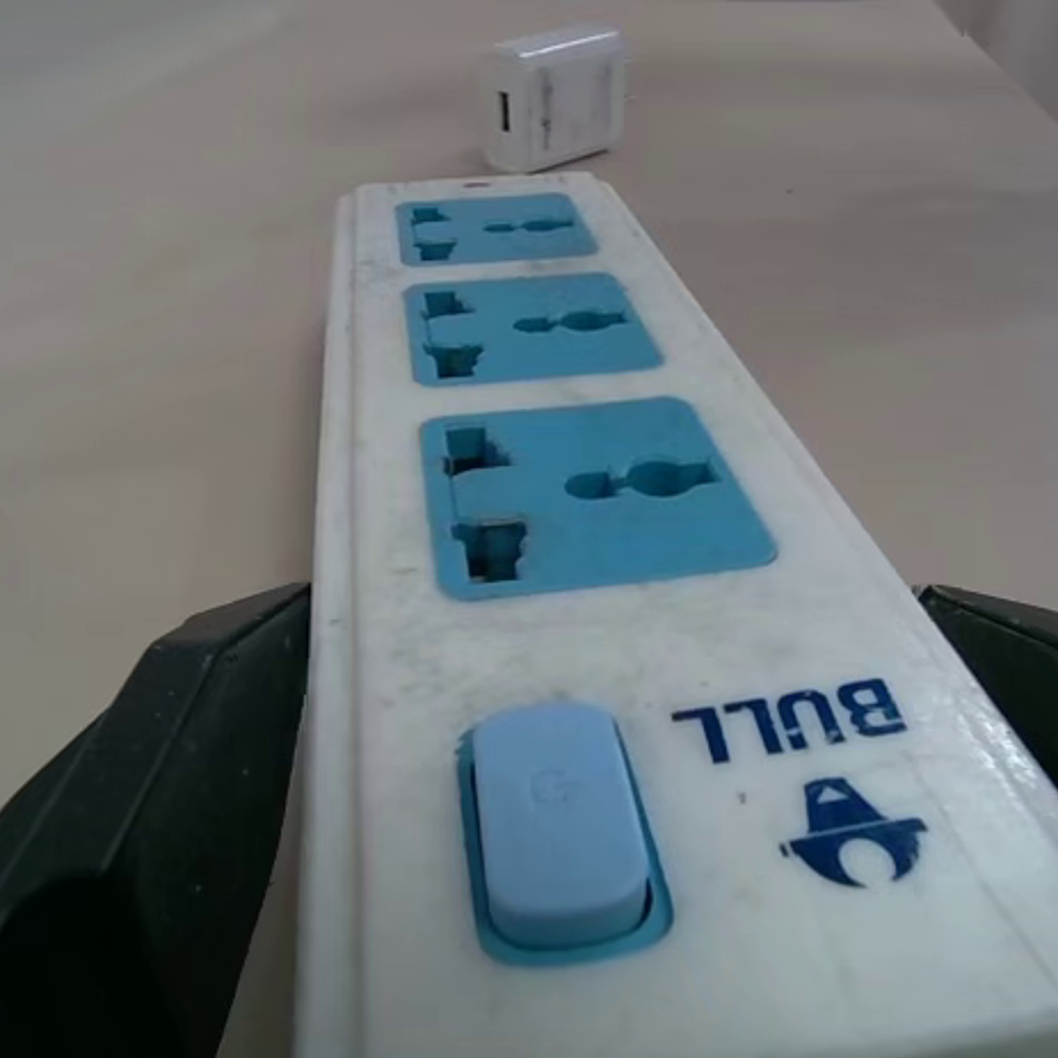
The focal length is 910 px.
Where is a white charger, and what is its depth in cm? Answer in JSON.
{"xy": [549, 85], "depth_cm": 27.4}
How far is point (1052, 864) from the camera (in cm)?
6.4
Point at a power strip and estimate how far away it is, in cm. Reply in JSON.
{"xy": [782, 858], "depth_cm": 6.6}
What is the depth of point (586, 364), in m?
0.121
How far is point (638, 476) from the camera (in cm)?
10.4
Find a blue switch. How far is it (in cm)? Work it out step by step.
Position in the image: (563, 846)
Edges: (542, 703), (577, 948)
Span in the image = sqrt((577 - 542)^2 + (948 - 703)^2) = 247 px
Actual span: about 1.9 cm
Distance from the camera = focal length * actual span / span in the image = 910 * 1.9 / 247 = 7.0 cm
